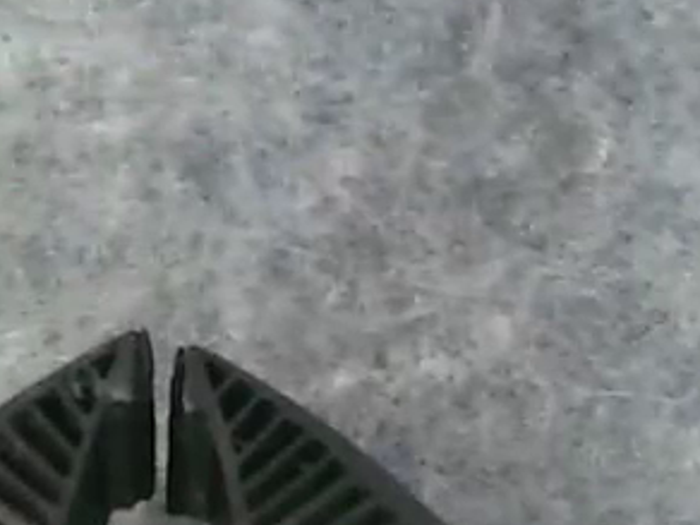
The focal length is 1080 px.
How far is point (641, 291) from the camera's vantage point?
0.480ft

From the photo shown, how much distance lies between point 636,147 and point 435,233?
0.098 feet

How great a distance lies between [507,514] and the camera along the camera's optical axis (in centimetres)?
14.1

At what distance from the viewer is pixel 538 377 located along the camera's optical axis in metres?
0.143

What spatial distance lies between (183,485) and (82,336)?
0.026m

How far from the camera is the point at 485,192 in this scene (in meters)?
0.144

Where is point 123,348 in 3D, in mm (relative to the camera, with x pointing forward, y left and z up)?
(119, 25, -10)

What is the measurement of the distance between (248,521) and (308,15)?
0.071 meters

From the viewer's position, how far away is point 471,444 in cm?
14.1

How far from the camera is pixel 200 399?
11.5 centimetres

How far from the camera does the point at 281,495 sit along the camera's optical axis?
0.337ft

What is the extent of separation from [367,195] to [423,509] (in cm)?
5.1

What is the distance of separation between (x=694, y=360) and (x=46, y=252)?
8.5 cm

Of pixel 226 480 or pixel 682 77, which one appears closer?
pixel 226 480

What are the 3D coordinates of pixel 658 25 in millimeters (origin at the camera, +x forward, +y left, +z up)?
(150, -42, 32)

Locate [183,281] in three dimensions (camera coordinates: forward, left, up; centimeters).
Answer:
(13.7, 2.1, -0.3)

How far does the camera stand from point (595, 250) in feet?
0.479

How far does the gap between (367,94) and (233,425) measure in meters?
0.052

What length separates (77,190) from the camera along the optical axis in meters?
0.136

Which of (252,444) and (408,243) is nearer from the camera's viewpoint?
(252,444)
